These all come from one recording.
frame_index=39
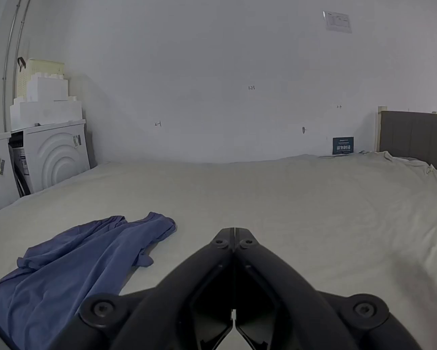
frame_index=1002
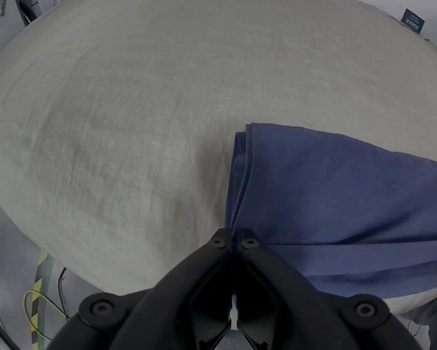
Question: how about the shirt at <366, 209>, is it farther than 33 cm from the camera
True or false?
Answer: false

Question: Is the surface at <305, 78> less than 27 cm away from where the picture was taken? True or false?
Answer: true

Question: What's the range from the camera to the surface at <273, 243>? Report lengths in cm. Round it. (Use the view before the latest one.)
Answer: around 43 cm

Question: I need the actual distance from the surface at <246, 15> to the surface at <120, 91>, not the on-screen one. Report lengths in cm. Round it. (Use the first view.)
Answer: around 104 cm

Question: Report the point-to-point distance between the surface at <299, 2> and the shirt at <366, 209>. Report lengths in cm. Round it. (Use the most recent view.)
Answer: around 50 cm

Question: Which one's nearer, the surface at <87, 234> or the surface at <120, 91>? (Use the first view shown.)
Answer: the surface at <87, 234>

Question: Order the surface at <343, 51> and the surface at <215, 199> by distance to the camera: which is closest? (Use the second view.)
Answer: the surface at <215, 199>

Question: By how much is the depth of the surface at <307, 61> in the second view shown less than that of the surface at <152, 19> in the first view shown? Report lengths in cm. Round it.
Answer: 80 cm

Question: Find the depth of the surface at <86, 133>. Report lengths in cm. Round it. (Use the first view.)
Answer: around 134 cm

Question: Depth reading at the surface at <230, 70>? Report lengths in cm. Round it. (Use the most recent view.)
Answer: around 19 cm

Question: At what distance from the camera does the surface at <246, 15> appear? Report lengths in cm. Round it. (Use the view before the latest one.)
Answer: around 94 cm

